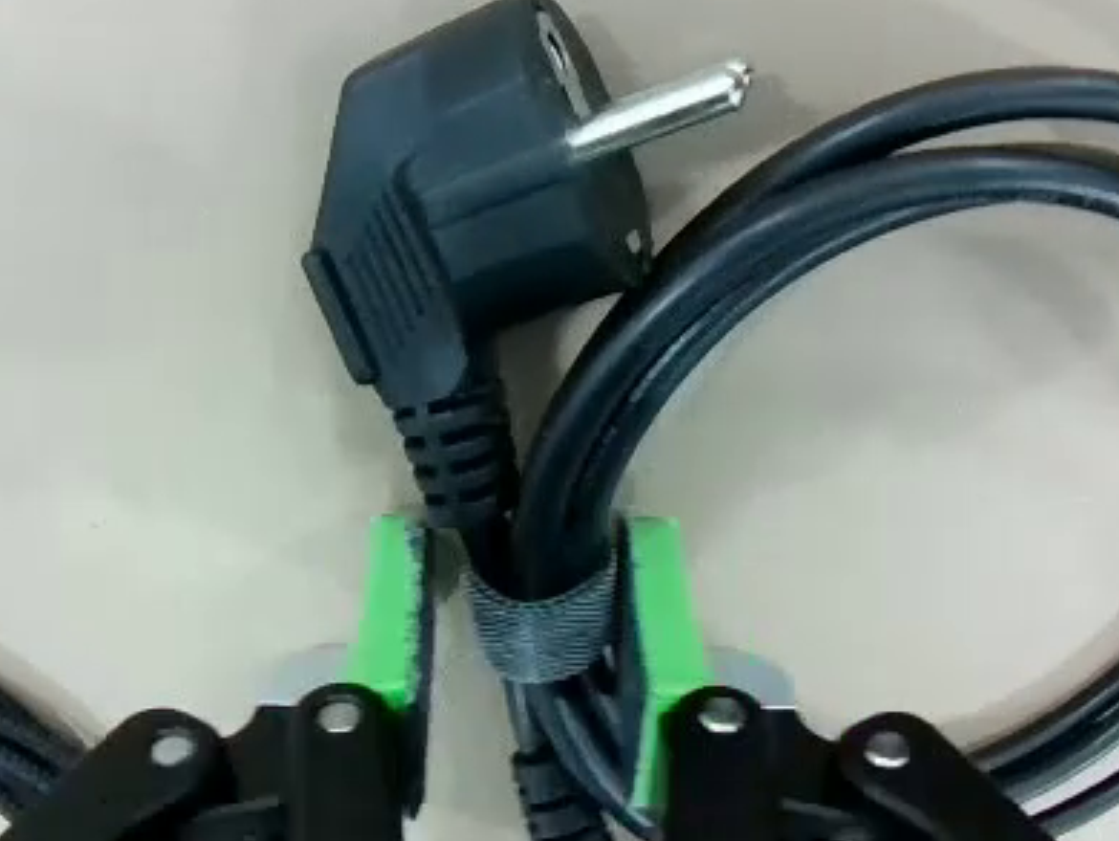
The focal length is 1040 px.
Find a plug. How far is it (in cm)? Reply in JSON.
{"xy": [483, 196], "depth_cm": 11.1}
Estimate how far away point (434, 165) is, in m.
0.110
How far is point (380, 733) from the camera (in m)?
0.102
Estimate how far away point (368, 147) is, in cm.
11.2
